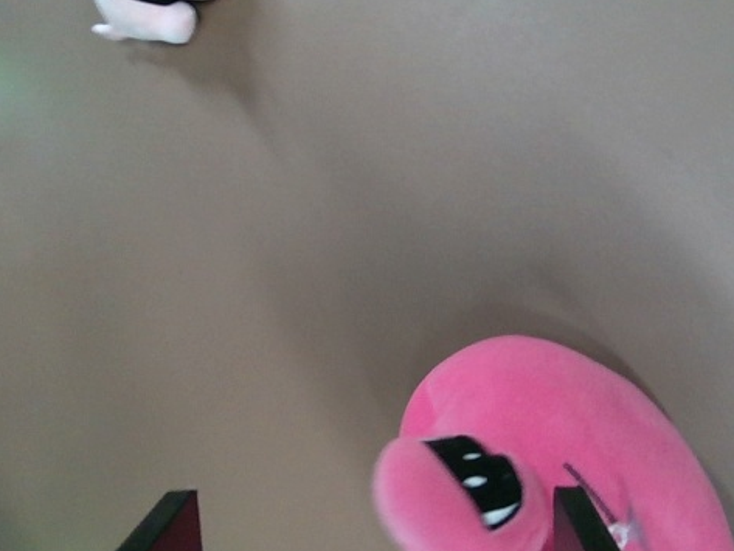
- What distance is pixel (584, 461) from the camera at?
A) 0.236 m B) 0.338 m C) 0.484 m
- A
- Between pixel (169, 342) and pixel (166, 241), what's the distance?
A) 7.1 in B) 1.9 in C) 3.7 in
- C
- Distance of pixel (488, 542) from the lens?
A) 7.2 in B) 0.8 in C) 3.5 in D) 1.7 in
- A
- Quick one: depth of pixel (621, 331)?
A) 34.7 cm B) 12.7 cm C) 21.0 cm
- A
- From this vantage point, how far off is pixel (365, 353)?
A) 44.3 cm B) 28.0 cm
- A
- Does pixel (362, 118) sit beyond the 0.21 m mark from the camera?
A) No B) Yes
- B
